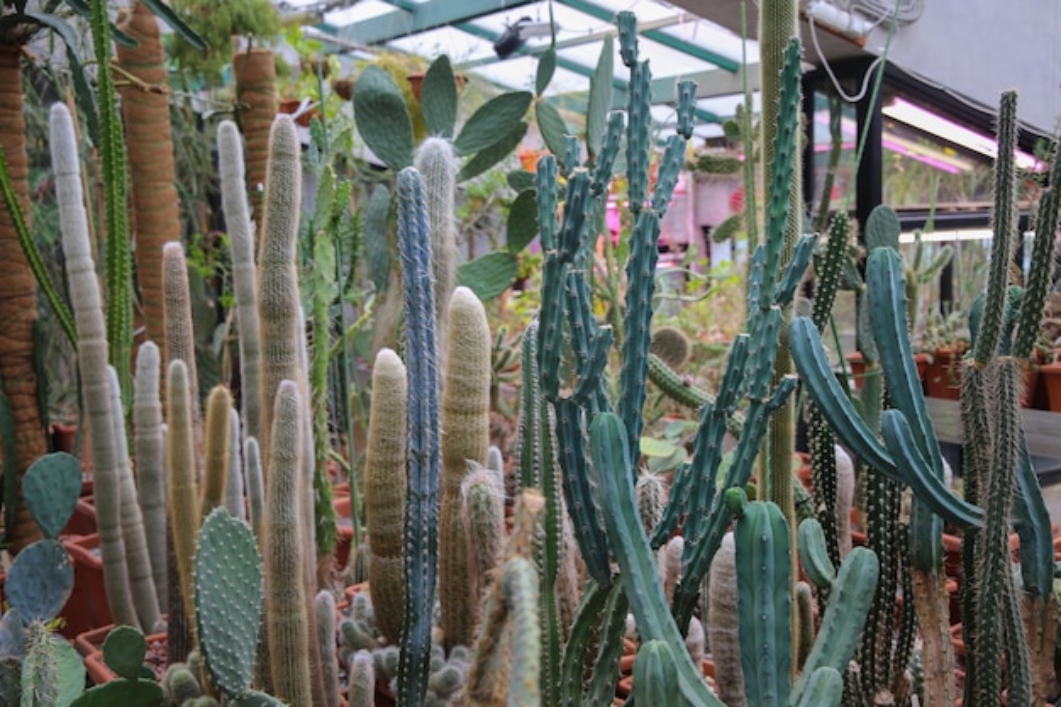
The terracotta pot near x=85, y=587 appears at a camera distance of 3.1 metres.
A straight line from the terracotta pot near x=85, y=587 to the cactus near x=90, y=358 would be 0.6 metres long.
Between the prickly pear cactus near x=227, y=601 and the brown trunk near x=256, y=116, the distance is 1.7 metres.
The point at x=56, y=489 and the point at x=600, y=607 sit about 1.0 metres from each other.
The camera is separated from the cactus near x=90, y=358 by 2.6 metres.
